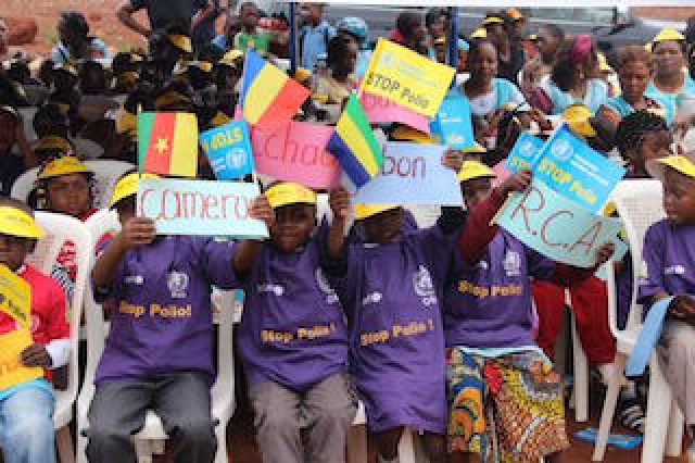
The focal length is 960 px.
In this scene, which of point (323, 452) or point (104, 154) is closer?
point (323, 452)

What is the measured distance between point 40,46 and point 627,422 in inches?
609

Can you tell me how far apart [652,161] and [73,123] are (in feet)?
13.4

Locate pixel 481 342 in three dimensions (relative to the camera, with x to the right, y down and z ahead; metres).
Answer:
(0.50, 0.41, 3.57)

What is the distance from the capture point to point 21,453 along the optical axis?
9.96 ft

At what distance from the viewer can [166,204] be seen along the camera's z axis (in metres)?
3.10

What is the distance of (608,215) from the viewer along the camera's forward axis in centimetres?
418

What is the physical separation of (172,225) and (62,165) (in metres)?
1.23

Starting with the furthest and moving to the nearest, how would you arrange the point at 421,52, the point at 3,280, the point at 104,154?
the point at 421,52 → the point at 104,154 → the point at 3,280

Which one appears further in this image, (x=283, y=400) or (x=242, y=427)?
(x=242, y=427)

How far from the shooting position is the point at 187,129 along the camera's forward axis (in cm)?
314

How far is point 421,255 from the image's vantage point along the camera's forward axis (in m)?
3.63

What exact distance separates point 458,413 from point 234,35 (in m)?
8.50

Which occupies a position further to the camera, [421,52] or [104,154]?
[421,52]

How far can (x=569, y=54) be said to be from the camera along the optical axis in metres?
6.85

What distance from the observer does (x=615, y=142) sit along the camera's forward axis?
5.13 metres

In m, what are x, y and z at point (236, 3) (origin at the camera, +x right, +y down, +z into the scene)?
(-1.35, -2.76, 11.69)

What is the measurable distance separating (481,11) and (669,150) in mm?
8071

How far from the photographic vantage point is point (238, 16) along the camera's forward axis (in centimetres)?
1116

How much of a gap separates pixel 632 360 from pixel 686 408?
27cm

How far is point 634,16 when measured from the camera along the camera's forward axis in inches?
565

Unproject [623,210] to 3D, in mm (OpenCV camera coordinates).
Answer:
(1173, -90, 4094)

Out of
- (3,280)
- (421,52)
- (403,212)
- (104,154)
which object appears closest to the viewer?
(3,280)
